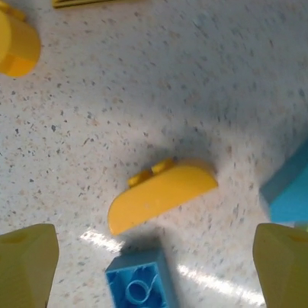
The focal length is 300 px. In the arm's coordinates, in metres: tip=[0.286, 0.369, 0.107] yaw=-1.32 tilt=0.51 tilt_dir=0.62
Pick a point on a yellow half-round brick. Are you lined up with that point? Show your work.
Yellow half-round brick: at (161, 196)
Spot straight below the gripper: (178, 197)
Gap right in the picture ≈ -0.009 m
Gap up in the picture ≈ 0.000 m
Picture right, in the arm's axes = (cos(yaw), sin(yaw)) = (cos(-1.32), sin(-1.32)) = (0.248, -0.969)
Picture up, in the arm's axes = (-sin(yaw), cos(yaw)) = (0.969, 0.248)
Move = gap right × picture right + gap up × picture up = -0.009 × (0.248, -0.969) + 0.000 × (0.969, 0.248) = (-0.002, 0.009) m
Target = tip + move = (0.286, 0.369) + (-0.002, 0.009) = (0.284, 0.378) m
Distance to move = √((-0.002)² + 0.009²) = 0.009 m
Lined up (within 0.02 m)? 0.009 < 0.02, so yes
